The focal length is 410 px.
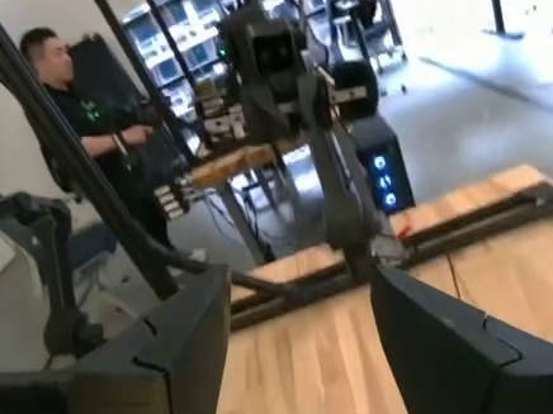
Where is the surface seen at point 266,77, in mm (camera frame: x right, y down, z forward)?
(-10, -133, 427)

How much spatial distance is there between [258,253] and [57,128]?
1517 millimetres

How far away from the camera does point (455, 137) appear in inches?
115.94

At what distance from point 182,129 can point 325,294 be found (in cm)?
162.2

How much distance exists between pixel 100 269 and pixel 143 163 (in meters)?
0.92

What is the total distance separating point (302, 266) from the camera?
0.92 meters

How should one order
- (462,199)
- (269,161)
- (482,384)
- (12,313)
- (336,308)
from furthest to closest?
(12,313) → (269,161) → (462,199) → (336,308) → (482,384)

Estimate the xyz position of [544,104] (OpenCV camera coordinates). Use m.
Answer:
(1.819, -0.696, 2.799)

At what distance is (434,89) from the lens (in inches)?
150.32

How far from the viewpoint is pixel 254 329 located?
82.3 cm

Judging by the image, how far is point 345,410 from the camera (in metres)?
0.60

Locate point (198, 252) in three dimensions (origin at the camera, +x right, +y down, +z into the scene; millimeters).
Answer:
(-584, 342, 3090)

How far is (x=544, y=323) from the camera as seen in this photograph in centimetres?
42.0

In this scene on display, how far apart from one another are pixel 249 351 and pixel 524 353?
76.2cm

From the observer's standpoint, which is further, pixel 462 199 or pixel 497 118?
pixel 497 118

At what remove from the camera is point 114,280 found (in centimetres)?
306.6

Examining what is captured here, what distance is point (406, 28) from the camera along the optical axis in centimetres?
455.5

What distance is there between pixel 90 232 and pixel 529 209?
105.18 inches

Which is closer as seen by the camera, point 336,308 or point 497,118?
point 336,308

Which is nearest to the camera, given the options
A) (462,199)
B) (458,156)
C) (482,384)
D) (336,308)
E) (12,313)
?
(482,384)

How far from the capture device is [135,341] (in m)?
0.06

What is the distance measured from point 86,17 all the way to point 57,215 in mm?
4082

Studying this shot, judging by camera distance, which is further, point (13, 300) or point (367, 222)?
point (13, 300)
